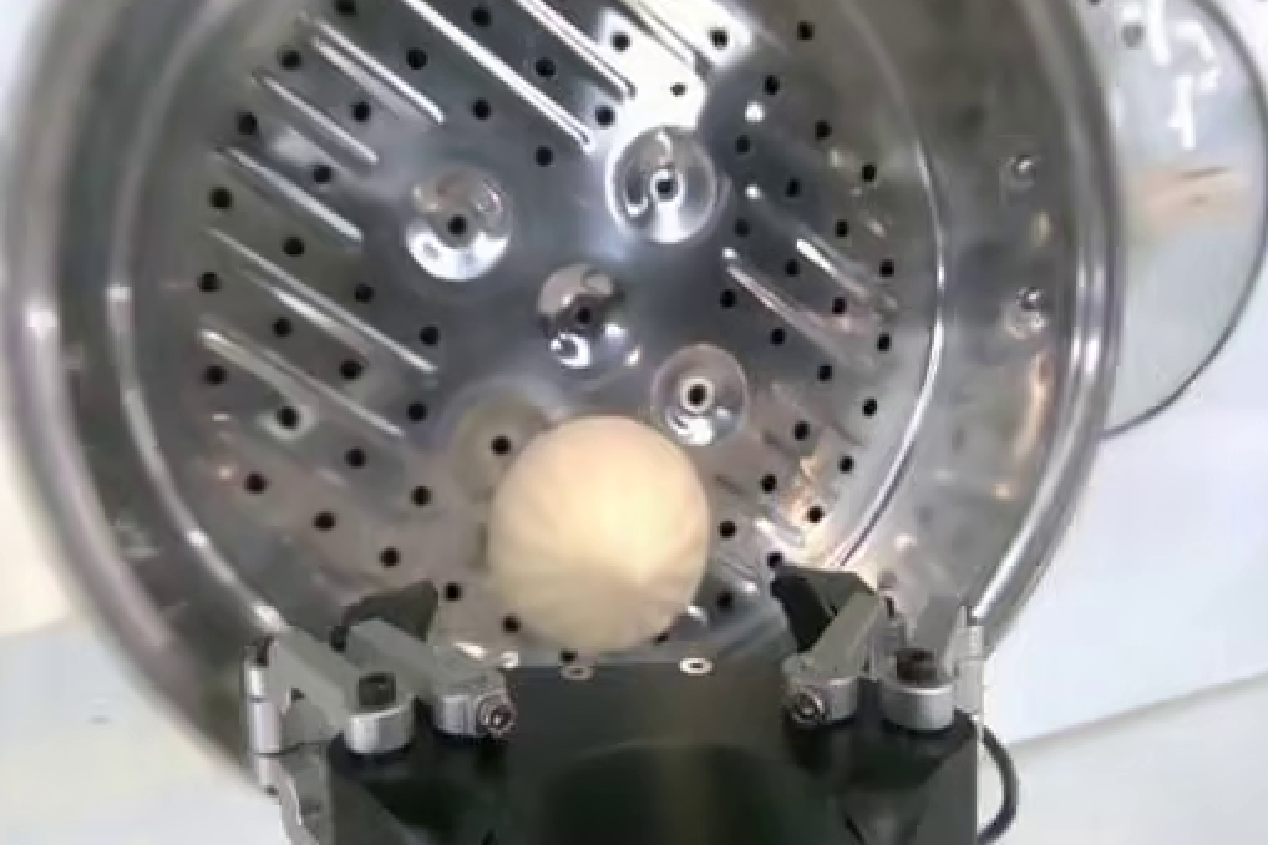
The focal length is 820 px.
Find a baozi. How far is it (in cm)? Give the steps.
Location: (599, 532)
Edges: (487, 535), (711, 535)
Apparent size = 711 - 487 = 224 px
Physical size ≈ 7.0 cm
Distance = focal length · physical size / apparent size = 820 · 7.0 / 224 = 25.6 cm
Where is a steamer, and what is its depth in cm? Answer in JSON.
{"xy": [880, 230], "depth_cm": 30.0}
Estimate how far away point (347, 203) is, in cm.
25.1
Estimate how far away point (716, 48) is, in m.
0.274
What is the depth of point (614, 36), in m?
0.264
